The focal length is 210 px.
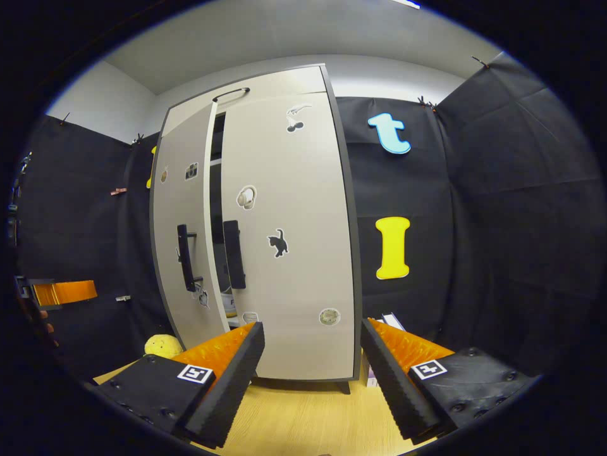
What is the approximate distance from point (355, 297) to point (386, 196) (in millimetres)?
634

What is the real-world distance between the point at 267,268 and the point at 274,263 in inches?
0.64

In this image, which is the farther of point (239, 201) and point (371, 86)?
point (371, 86)

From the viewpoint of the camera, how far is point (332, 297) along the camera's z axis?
1.220 ft

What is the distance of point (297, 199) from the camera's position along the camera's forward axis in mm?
378

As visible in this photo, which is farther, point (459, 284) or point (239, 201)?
point (459, 284)

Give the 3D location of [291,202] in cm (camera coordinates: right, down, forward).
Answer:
(-2.3, -5.4, 37.9)

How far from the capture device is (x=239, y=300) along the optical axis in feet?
1.25

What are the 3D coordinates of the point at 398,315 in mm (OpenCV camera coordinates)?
(462, 481, 815)

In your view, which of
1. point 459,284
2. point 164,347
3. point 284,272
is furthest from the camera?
point 459,284

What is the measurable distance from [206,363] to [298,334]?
347 millimetres

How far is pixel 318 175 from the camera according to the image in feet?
1.24

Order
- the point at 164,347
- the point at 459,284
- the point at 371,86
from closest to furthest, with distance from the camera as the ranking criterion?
the point at 164,347 → the point at 459,284 → the point at 371,86

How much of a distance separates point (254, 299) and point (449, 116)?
4.186 ft

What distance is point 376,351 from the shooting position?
0.09m

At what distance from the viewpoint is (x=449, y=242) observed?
2.637 ft

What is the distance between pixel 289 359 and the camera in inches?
14.76

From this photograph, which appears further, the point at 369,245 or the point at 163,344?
the point at 369,245

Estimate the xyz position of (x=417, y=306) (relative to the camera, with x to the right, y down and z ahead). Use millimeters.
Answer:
(562, 438, 807)

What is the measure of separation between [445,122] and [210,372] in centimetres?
132.1

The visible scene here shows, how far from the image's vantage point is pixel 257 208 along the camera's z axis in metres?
0.38

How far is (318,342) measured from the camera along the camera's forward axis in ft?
1.22

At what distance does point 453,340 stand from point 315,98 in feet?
4.17
